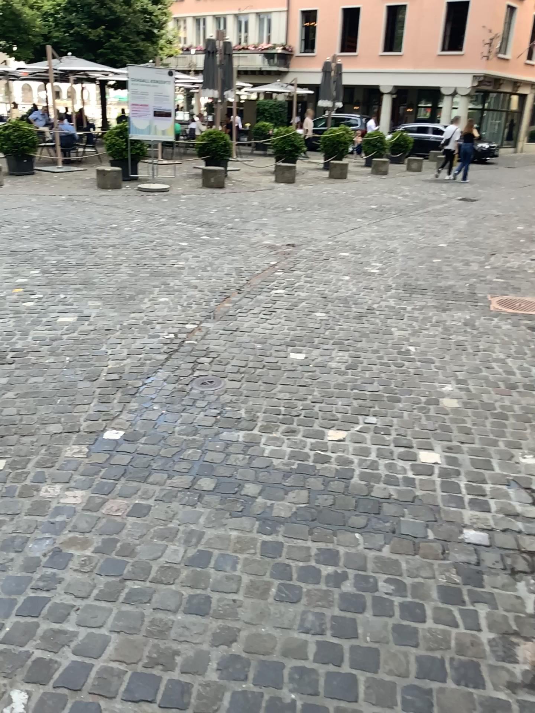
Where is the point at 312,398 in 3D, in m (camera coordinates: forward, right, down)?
(3.46, 0.27, 0.29)

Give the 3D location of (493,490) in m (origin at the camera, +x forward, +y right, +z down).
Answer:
(2.58, 0.99, 0.62)

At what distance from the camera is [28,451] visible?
9.23ft

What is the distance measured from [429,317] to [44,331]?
304 centimetres

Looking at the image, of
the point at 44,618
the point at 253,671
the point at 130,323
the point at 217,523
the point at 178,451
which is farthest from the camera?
the point at 130,323

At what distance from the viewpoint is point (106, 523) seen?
231 centimetres

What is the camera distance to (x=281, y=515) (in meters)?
2.40

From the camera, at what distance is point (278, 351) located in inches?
163

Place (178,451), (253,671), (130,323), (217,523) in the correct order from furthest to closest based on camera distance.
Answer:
(130,323), (178,451), (217,523), (253,671)

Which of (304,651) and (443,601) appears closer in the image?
(304,651)

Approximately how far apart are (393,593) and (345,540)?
0.30 meters

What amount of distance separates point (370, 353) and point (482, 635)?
2476 millimetres

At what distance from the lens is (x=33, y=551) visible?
84.1 inches

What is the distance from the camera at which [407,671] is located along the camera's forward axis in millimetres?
1705

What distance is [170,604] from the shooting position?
1.91 metres

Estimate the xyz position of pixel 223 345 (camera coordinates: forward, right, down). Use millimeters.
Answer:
(4227, -310, -24)

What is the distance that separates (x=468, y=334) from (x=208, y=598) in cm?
332

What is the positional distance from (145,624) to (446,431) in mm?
1885

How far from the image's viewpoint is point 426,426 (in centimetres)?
317

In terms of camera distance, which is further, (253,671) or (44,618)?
(44,618)

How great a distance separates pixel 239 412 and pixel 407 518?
1.18 meters

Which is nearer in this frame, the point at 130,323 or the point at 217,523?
the point at 217,523

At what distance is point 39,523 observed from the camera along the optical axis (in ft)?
7.53
